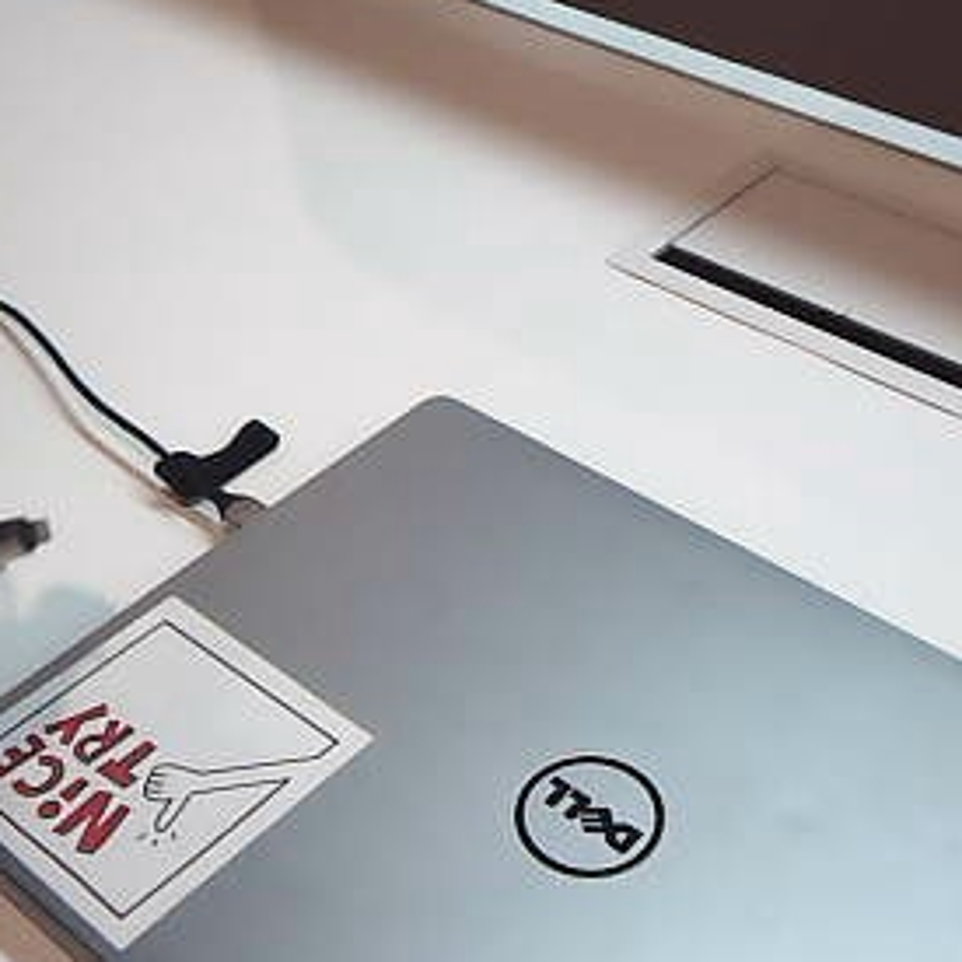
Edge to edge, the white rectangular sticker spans 9 centimetres.
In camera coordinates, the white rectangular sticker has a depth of 45 centimetres.
